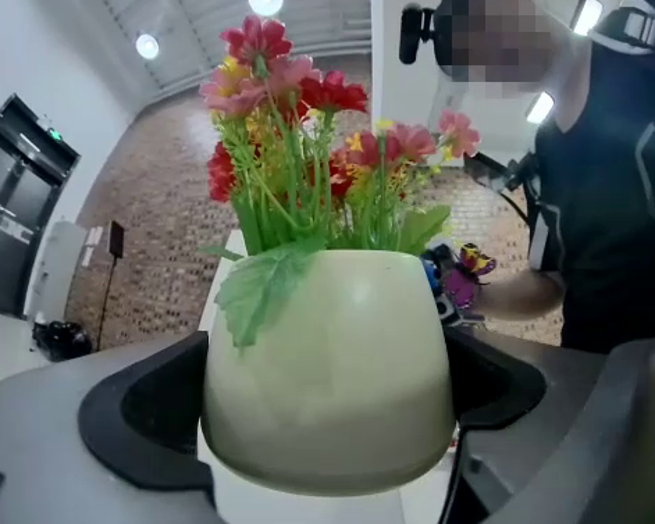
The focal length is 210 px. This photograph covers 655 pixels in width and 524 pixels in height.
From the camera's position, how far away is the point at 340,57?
113.62 inches

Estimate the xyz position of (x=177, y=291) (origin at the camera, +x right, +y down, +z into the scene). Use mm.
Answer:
(-1450, 323, 1809)

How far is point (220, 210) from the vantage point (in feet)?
6.61

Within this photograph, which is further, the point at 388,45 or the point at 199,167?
the point at 199,167

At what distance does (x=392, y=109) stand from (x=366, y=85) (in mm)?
1780

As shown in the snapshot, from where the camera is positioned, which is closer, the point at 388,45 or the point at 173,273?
the point at 388,45

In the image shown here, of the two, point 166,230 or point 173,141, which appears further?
point 173,141

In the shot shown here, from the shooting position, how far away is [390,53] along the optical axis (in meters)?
0.93

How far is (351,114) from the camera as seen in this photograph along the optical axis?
7.253ft

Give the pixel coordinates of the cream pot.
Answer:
(328, 370)

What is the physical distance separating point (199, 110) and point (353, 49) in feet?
10.71

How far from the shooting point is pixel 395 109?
1.35 metres

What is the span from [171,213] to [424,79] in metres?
2.84

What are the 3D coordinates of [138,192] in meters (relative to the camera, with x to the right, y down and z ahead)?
(-2.755, -0.916, 2.324)

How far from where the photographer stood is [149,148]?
263.7cm

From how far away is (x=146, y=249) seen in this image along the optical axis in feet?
6.57

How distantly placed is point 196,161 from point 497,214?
11.562 feet

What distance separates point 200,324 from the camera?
4.906 ft
